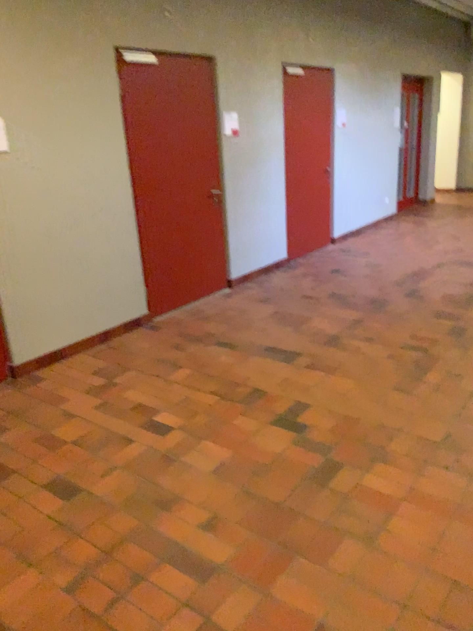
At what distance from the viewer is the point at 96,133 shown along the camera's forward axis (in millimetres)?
3889

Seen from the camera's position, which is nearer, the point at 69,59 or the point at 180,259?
the point at 69,59

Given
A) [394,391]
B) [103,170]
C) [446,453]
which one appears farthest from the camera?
[103,170]

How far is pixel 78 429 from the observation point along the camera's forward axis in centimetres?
295

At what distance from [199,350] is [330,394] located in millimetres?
1171

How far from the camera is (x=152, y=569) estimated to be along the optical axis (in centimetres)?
195

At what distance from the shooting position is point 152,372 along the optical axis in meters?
3.64

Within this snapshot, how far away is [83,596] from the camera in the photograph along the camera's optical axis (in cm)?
184

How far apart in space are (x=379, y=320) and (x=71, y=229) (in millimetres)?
2486

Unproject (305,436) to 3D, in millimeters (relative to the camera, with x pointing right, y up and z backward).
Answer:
(368, -671, -2754)

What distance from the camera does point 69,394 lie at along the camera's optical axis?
133 inches

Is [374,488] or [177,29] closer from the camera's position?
[374,488]

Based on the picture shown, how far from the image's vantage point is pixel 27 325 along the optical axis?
3650 mm

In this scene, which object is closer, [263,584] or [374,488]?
[263,584]

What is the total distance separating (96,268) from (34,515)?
2.17 meters

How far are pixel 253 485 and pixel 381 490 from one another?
567 mm

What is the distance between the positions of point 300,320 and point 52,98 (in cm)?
248

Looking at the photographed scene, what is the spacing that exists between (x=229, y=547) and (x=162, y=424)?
40.8 inches

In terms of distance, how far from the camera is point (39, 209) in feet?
11.8

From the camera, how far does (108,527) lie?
219 cm

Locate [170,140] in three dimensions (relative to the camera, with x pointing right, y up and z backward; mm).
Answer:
(-567, 1456, -4543)

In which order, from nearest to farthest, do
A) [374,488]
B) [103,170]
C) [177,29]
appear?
1. [374,488]
2. [103,170]
3. [177,29]

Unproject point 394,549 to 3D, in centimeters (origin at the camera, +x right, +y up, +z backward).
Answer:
(60, -91, -197)
